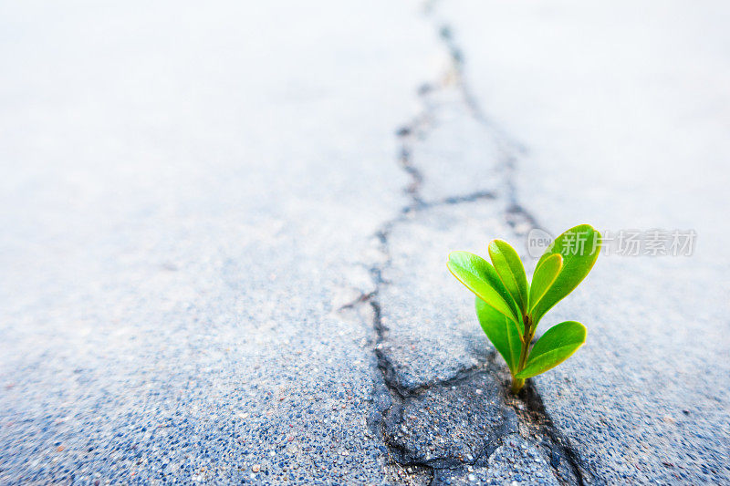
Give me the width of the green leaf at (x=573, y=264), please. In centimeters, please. 1.6 cm
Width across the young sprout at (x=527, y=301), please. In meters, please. 0.050 m
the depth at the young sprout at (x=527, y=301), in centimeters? 18.4 cm
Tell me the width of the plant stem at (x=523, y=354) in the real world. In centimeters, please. 0.3 cm
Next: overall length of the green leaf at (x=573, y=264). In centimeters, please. 3.7 cm
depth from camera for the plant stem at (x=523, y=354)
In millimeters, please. 192 mm
